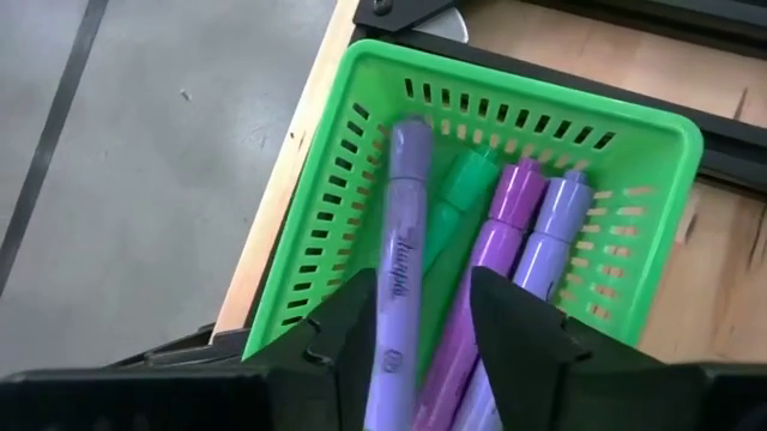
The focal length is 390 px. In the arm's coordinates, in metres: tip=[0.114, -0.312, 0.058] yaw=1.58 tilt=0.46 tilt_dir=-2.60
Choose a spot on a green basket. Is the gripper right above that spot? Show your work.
Green basket: pixel (358, 132)
Where the gripper would land: (449, 262)
Gap right in the image ≈ -0.034 m
Gap up in the image ≈ 0.053 m
Image right, in the arm's axes = (cos(yaw), sin(yaw)) = (cos(1.58), sin(1.58)) = (-0.009, 1.000)
Image up, in the arm's axes = (-sin(yaw), cos(yaw)) = (-1.000, -0.009)
Move = gap right × image right + gap up × image up = -0.034 × (-0.009, 1.000) + 0.053 × (-1.000, -0.009) = (-0.053, -0.034) m
Target = tip + move = (0.114, -0.312) + (-0.053, -0.034) = (0.061, -0.346) m
Distance to move = √((-0.053)² + (-0.034)²) = 0.063 m
Lined up (within 0.02 m)? 0.063 ≥ 0.02, so no
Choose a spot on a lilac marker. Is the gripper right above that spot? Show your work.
Lilac marker: pixel (399, 259)
Where the gripper would land: (449, 262)
Gap right in the image ≈ -0.018 m
Gap up in the image ≈ 0.002 m
Image right, in the arm's axes = (cos(yaw), sin(yaw)) = (cos(1.58), sin(1.58)) = (-0.009, 1.000)
Image up, in the arm's axes = (-sin(yaw), cos(yaw)) = (-1.000, -0.009)
Move = gap right × image right + gap up × image up = -0.018 × (-0.009, 1.000) + 0.002 × (-1.000, -0.009) = (-0.002, -0.018) m
Target = tip + move = (0.114, -0.312) + (-0.002, -0.018) = (0.112, -0.330) m
Distance to move = √((-0.002)² + (-0.018)²) = 0.018 m
Lined up (within 0.02 m)? 0.018 < 0.02, so yes
